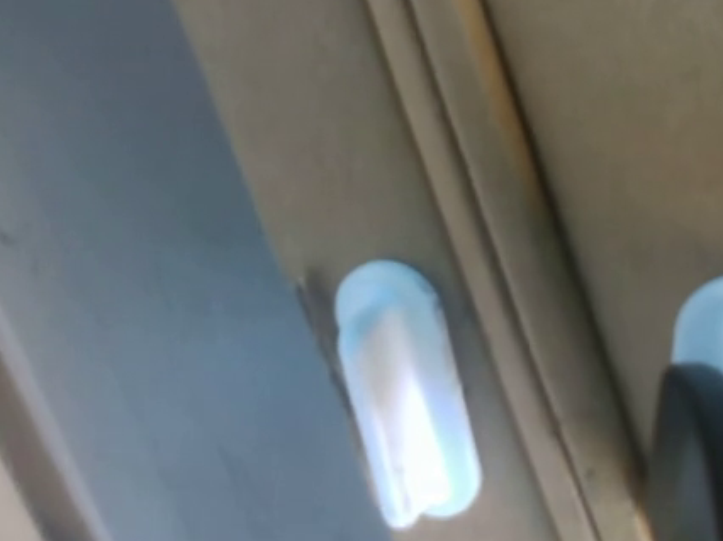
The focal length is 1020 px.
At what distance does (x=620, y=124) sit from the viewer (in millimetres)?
118

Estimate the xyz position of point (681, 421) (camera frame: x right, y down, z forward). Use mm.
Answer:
(35, 16, 113)

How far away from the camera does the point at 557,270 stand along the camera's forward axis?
127 millimetres

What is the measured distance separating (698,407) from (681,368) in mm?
11

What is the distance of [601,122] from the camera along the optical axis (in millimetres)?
119

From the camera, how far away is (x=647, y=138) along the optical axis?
118 mm

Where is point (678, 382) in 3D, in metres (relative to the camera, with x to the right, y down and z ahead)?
(0.035, 0.012, 0.115)

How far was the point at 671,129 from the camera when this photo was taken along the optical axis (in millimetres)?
117

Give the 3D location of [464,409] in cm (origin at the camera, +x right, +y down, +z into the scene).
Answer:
(1.4, 1.9, 13.8)

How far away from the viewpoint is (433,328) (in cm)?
13.3

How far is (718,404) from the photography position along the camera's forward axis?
0.341ft

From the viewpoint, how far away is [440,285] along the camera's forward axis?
13.4 cm

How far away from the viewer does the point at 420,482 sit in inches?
5.42
